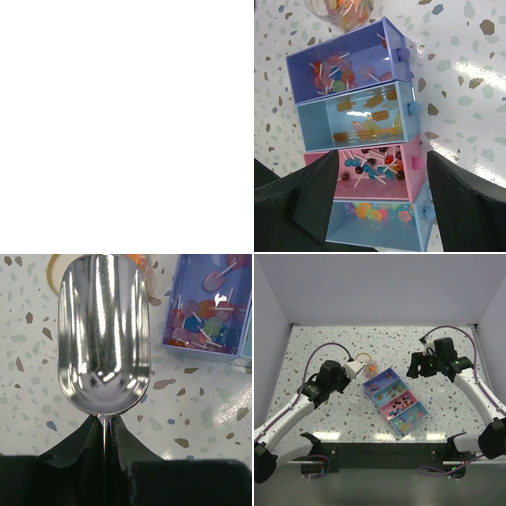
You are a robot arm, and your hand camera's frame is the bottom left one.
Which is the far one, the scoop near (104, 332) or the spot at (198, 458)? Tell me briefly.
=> The spot at (198, 458) is more distant.
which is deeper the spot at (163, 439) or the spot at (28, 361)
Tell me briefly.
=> The spot at (28, 361).
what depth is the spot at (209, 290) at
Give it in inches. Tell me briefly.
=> I'd say 10.3 inches.
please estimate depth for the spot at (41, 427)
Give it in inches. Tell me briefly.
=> The camera is 12.8 inches from the spot at (41, 427).
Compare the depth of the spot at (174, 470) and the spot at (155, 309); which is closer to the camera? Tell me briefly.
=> The spot at (174, 470) is nearer.
